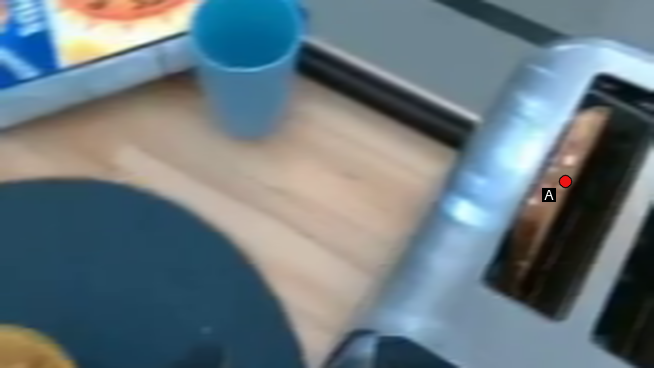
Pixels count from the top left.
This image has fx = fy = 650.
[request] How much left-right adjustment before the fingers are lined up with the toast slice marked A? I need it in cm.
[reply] Right by 13.4 centimetres.
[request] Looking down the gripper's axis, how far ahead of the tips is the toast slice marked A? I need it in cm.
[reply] 18.8 centimetres.
